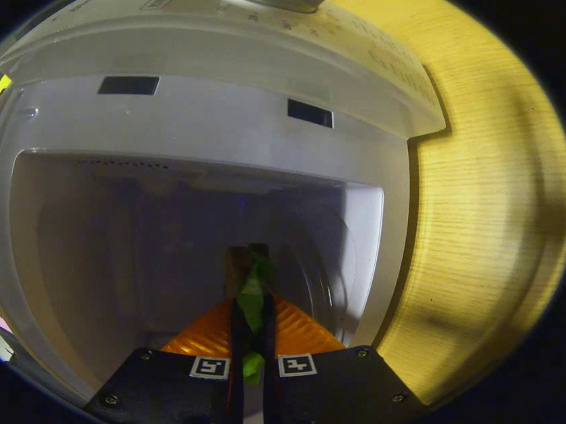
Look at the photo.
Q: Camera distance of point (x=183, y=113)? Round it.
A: ~0.06 metres
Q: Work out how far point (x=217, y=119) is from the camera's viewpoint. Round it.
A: ~0.07 metres
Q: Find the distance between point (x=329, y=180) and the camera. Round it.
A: ~0.10 metres
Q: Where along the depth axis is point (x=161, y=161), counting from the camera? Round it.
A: ~0.07 metres
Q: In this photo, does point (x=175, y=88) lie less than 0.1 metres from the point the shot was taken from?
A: yes
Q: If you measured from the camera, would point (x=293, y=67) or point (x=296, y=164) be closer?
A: point (x=293, y=67)
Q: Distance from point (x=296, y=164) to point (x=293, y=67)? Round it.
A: ~0.04 metres
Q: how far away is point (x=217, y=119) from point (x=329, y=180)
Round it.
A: ~0.06 metres
